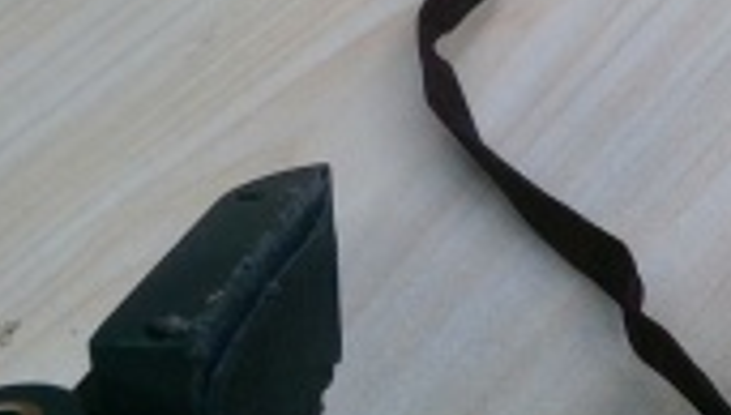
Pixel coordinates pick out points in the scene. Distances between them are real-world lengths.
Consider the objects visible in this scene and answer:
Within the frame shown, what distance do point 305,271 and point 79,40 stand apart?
0.131 metres

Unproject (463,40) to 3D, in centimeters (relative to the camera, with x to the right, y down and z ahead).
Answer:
(2.0, -3.3, 18.1)

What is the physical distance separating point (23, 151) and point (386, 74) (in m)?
0.072

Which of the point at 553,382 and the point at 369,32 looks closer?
the point at 553,382

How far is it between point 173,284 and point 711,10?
0.129 meters

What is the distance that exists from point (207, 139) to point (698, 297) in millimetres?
97

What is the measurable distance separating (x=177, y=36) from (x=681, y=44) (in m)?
0.102

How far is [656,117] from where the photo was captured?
163 mm

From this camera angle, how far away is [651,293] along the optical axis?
150 millimetres

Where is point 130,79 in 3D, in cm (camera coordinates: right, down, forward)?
(-4.5, -2.6, 19.7)

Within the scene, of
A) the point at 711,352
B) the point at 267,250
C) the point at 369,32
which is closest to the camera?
the point at 267,250

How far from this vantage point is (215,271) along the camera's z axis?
0.266 ft

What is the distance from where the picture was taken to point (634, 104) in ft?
0.543

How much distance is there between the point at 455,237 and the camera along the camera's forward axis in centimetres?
16.3

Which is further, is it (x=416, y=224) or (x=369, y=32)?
(x=369, y=32)

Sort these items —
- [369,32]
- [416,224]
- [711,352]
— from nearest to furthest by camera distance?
[711,352], [416,224], [369,32]

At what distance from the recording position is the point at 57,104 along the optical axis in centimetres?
19.8

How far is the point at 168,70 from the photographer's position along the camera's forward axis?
196mm

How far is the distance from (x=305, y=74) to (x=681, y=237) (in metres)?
0.080

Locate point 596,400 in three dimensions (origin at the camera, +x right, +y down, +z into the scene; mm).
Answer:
(37, 31, 145)

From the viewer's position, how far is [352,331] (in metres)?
0.161

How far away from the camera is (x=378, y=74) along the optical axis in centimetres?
18.2

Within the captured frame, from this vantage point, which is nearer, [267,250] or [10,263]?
[267,250]
